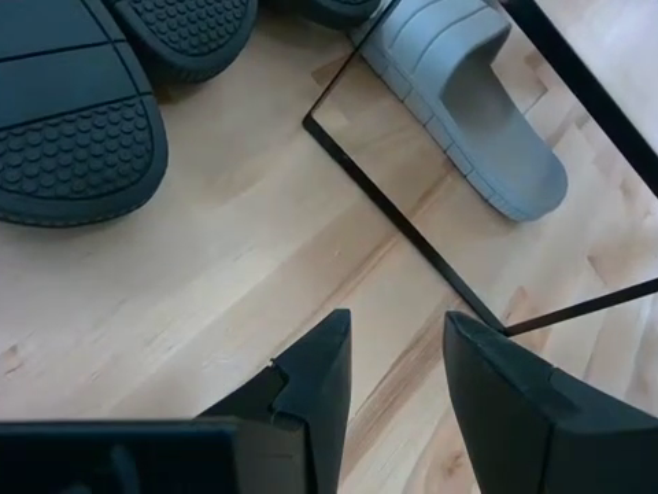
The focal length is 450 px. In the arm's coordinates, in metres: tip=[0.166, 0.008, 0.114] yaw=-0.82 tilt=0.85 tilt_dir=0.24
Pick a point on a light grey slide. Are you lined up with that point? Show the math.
Light grey slide: at (432, 47)
Spot straight below the gripper: (252, 374)
Error right in the picture ≈ 0.098 m
Error up in the picture ≈ 0.222 m
Picture right, in the arm's axes = (cos(yaw), sin(yaw)) = (cos(-0.82), sin(-0.82)) = (0.682, -0.731)
Picture up, in the arm's axes = (-sin(yaw), cos(yaw)) = (0.731, 0.682)
Move = error right × picture right + error up × picture up = 0.098 × (0.682, -0.731) + 0.222 × (0.731, 0.682) = (0.229, 0.080) m
New position = tip + move = (0.166, 0.008) + (0.229, 0.080) = (0.395, 0.088) m
Length of the move = √(0.229² + 0.080²) = 0.243 m
Lined up (within 0.02 m)? 0.243 ≥ 0.02, so no
